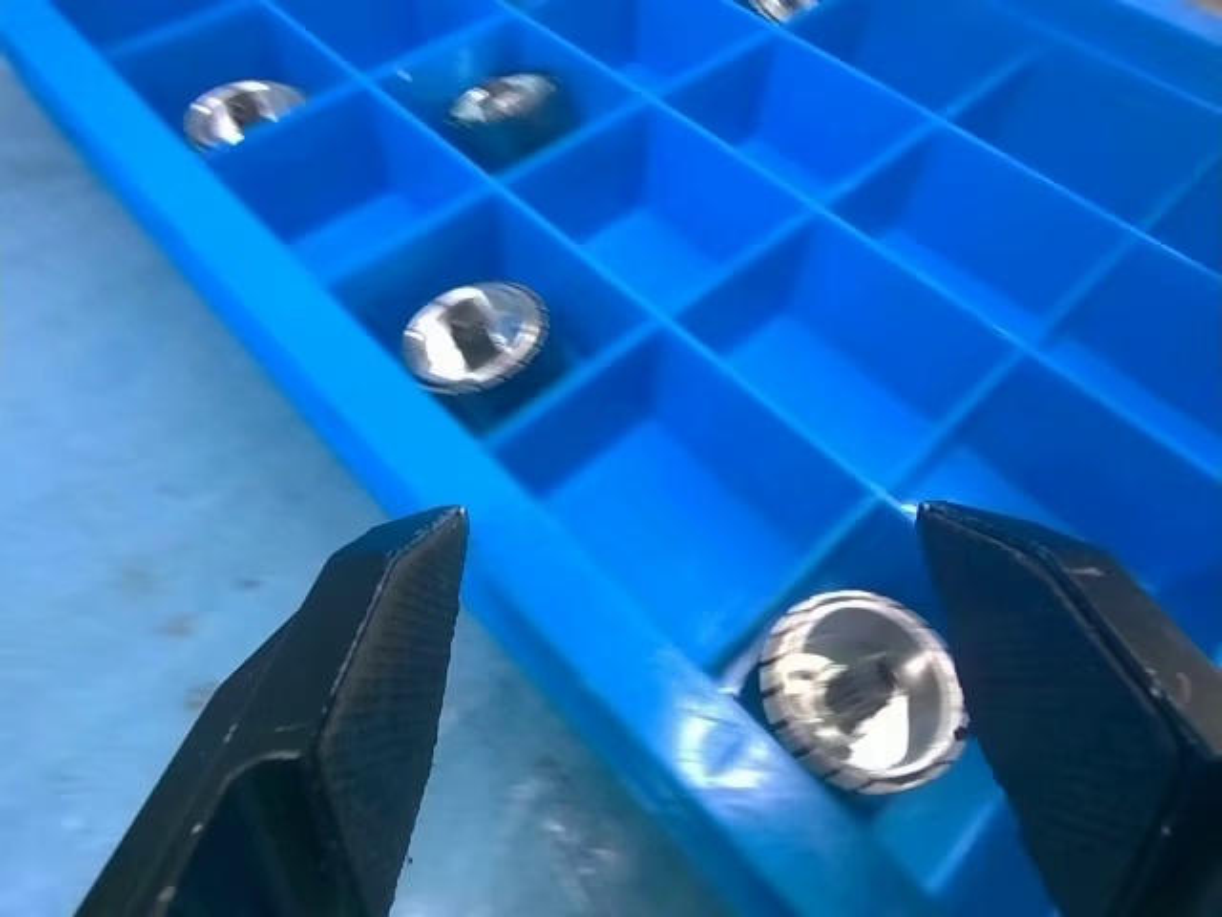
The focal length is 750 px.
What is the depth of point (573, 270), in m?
0.170
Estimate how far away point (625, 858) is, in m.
0.139
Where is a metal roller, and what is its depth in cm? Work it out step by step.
Position in the image: (852, 688)
Endpoints: (783, 614), (943, 773)
Size in pixels = √((943 − 783)² + (773 − 614)²) = 226 px
Physical size ≈ 3.7 cm
Distance from the camera = focal length × physical size / size in pixels = 750 × 3.7 / 226 = 12.3 cm
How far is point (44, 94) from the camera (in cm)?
18.2
